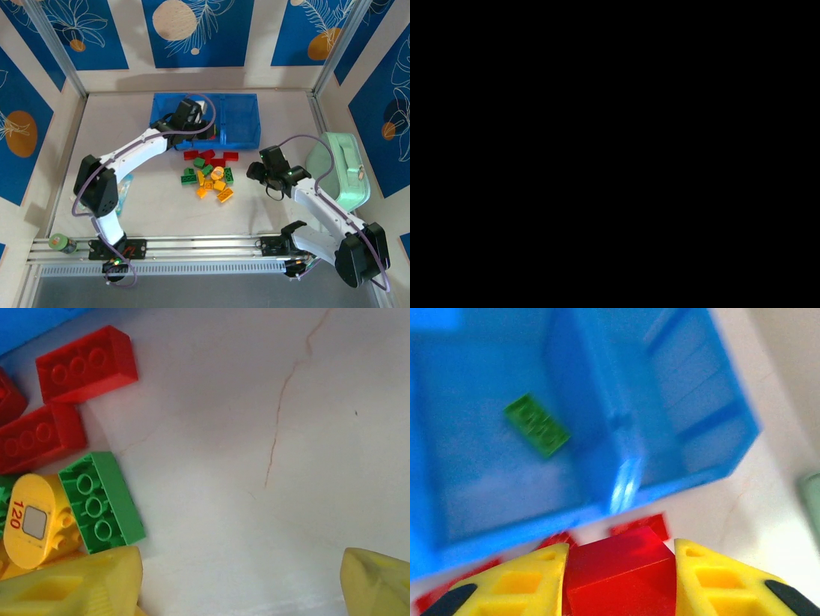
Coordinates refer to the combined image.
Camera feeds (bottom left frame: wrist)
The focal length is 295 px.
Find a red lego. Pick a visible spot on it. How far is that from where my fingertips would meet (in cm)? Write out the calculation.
Where the fingertips would meet: pixel (242, 561), depth ≈ 9.4 cm
Red lego: pixel (86, 362), depth ≈ 18.6 cm
Ahead = object depth - fingertip depth = 18.6 - 9.4 = 9.2 cm
Right of the fingertips ≈ -9.8 cm
Down from the fingertips ≈ -9.3 cm
Straight-line distance = sqrt(ahead^2 + right^2 + down^2) = sqrt(9.2^2 + (-9.8)^2 + (-9.3)^2) = 16.3 cm
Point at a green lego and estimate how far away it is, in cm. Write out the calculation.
Location: (101, 510)
Edges: (73, 512), (130, 491)
Size in the image = sqrt((130 - 73)^2 + (512 - 491)^2) = 61 px
Actual size ≈ 3.8 cm
Depth = focal length * actual size / size in the image = 295 * 3.8 / 61 = 18.4 cm
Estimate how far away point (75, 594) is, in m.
0.063
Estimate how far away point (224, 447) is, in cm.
18.1
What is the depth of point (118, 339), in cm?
18.4
